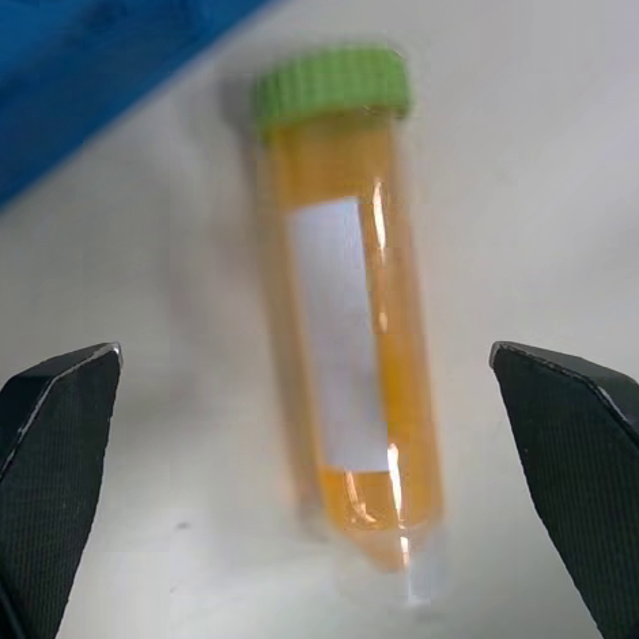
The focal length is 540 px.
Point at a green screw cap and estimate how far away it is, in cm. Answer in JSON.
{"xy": [333, 80], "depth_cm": 11.4}
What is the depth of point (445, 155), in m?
0.142
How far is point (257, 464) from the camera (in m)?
0.150
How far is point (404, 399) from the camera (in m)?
0.128
